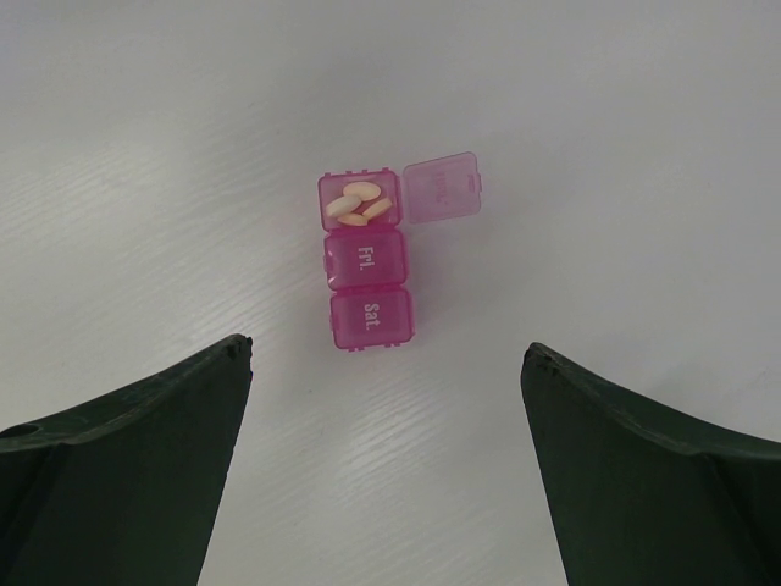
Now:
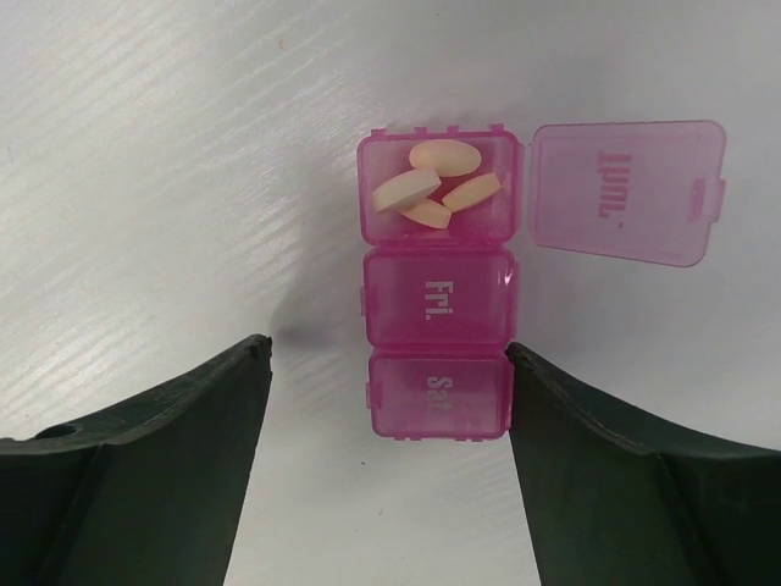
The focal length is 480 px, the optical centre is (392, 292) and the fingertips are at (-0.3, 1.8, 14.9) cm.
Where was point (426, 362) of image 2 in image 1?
[363, 296]
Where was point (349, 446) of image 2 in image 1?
[301, 377]
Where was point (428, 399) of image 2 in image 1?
[366, 319]
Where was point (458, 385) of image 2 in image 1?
[382, 308]
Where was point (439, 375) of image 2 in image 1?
[371, 303]
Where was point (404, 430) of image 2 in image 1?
[354, 342]
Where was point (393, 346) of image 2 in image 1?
[343, 289]
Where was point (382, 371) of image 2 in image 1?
[338, 306]
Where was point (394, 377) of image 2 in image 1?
[345, 309]
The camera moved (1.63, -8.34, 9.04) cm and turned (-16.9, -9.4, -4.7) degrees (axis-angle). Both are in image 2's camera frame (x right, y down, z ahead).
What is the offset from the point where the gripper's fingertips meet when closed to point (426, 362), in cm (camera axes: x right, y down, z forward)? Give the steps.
Match in image 1: (363, 296)
Lens distortion: small
With the camera's turn undone = (363, 296) rotated by (16.9, 9.4, 4.7) degrees = (449, 151)
Shift in y = 151 - 362 = -211 px
Pixels from centre = 151 - 292 = -141 px
Depth = (focal length · move down - pixels from centre · move ahead) / shift = (480 · (-8.34) - (-141) · 9.04) / (-211) = (-4003.2 - (-1274.64)) / (-211) = -2728.56 / (-211) = 12.9 cm
Right of the camera = (x - centre x) · depth / focal length = (426 - 392) · 12.9 / 480 = 0.9 cm
Down from the camera = (y - centre y) · depth / focal length = (362 - 292) · 12.9 / 480 = 1.9 cm
From the fingertips = (right, down, depth) - fingertips = (0.9, 1.9, 12.9) - (-0.3, 1.8, 14.9) = (1.2, 0.1, -2.0) cm
Between the fingers? maybe
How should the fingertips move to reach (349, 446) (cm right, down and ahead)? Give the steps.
Match in image 1: (301, 377)
Lens distortion: small
With the camera's turn undone = (301, 377) rotated by (16.9, 9.4, 4.7) degrees = (381, 230)
Shift in y = 230 - 446 = -216 px
Pixels from centre = 230 - 292 = -62 px
Depth = (focal length · move down - pixels from centre · move ahead) / shift = (480 · (-8.34) - (-62) · 9.04) / (-216) = (-4003.2 - (-560.48)) / (-216) = -3442.72 / (-216) = 15.9 cm
Right of the camera = (x - centre x) · depth / focal length = (349 - 392) · 15.9 / 480 = -1.4 cm
Down from the camera = (y - centre y) · depth / focal length = (446 - 292) · 15.9 / 480 = 5.1 cm
From the fingertips = (right, down, depth) - fingertips = (-1.4, 5.1, 15.9) - (-0.3, 1.8, 14.9) = (-1.1, 3.3, 1.0) cm
Between the fingers? no
